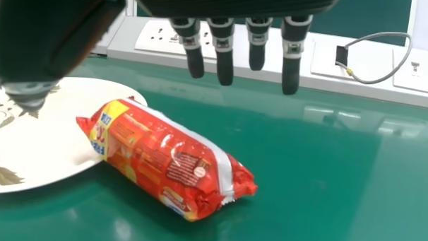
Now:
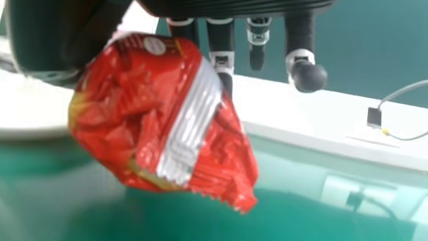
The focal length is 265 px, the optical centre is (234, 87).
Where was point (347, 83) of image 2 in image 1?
[319, 23]
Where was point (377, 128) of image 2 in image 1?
[344, 67]
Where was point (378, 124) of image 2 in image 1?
[345, 64]
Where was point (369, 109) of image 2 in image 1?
[337, 47]
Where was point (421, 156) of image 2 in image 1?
[380, 89]
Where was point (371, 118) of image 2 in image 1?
[339, 56]
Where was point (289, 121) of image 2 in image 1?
[273, 64]
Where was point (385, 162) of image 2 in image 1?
[351, 93]
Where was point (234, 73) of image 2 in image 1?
hidden
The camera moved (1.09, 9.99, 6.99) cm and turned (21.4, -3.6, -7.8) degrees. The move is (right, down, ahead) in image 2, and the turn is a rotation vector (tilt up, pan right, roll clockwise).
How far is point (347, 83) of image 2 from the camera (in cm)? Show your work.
Same point in image 1: (319, 23)
Lens distortion: too large to triangulate
Depth by eye ≈ 44.6 cm
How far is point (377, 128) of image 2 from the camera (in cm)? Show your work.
Same point in image 1: (344, 67)
Lens distortion: too large to triangulate
Depth by eye ≈ 35.8 cm
